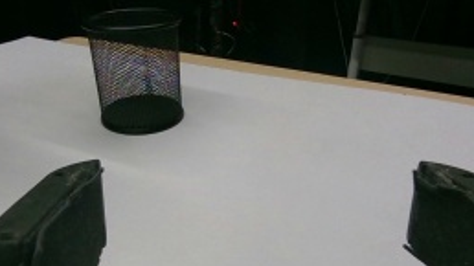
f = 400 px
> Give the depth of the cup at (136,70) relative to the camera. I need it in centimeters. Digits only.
34.5
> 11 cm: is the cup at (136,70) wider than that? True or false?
False
